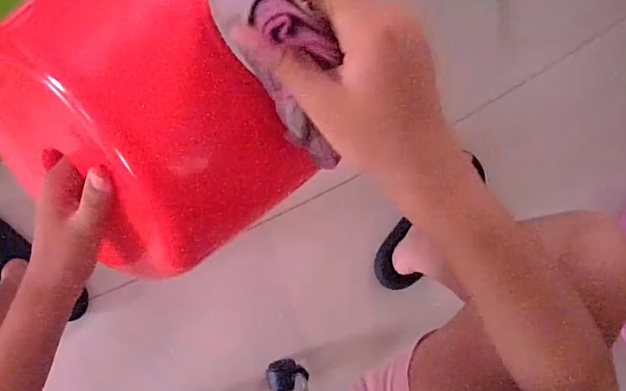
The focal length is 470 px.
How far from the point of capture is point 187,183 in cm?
29.0

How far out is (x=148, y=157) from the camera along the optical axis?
0.900 ft

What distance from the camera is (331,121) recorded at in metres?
0.23

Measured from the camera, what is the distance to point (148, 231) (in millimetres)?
290

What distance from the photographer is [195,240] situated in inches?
12.17
